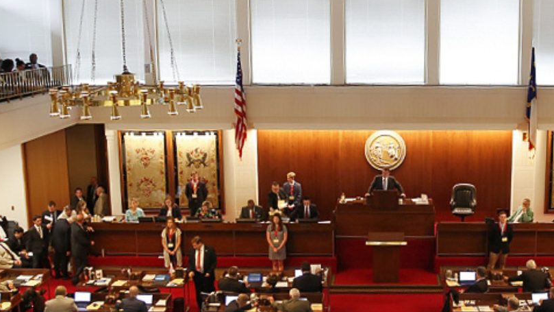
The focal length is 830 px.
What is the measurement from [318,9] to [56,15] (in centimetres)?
666

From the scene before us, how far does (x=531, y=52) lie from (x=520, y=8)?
1128 millimetres

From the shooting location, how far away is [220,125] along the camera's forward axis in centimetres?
2141

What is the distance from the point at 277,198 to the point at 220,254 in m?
2.37

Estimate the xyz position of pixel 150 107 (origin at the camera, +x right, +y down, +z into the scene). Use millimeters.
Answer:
(-3098, -1195, 21427)

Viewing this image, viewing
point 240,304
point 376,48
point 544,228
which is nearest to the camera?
point 240,304

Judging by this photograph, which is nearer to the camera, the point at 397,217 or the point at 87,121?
the point at 397,217

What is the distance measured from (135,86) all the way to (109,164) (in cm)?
1006

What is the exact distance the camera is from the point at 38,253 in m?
17.9

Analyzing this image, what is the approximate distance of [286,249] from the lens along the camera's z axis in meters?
18.2

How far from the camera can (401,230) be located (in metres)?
18.1

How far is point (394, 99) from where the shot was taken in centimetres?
2049

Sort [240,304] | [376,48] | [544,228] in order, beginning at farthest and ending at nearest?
[376,48]
[544,228]
[240,304]

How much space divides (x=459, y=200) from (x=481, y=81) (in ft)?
11.8

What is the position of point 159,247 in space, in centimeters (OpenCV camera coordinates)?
(-254, 202, 1864)

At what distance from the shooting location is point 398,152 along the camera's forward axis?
2169 cm

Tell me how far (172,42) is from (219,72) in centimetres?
136

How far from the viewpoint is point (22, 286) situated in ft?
50.3

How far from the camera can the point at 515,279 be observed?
573 inches

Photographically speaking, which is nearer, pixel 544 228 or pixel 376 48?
pixel 544 228

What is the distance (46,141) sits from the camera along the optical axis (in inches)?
883

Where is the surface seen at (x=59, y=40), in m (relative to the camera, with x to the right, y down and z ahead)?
(-5.48, -2.92, 22.26)

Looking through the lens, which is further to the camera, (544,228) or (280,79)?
(280,79)
